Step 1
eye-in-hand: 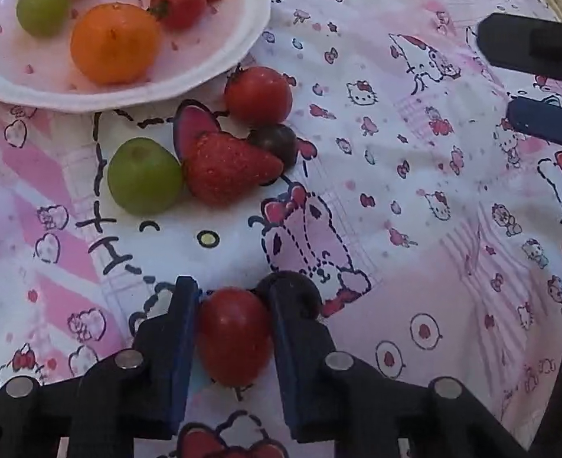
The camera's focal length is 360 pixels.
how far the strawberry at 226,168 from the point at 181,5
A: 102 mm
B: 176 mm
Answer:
A
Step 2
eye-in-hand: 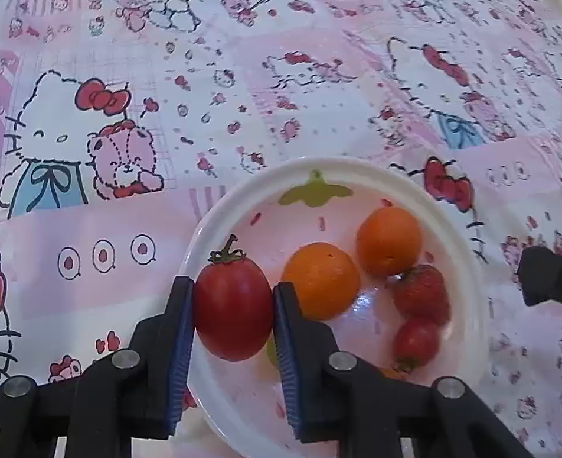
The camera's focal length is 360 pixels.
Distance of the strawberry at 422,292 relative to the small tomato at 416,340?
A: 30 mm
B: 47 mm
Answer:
A
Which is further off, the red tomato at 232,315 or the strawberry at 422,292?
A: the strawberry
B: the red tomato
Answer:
A
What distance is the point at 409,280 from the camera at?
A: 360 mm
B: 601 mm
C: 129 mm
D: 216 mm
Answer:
D
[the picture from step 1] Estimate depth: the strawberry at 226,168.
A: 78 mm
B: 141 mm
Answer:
B
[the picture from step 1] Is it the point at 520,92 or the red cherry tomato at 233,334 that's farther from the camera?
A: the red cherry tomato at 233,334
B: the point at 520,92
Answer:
B
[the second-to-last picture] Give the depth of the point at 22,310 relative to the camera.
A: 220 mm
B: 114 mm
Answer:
B
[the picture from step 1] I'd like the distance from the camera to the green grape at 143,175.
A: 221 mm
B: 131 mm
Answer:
B
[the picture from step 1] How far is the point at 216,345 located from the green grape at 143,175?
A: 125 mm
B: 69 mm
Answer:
B
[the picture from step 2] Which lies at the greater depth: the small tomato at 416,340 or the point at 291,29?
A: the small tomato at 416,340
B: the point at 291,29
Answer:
B
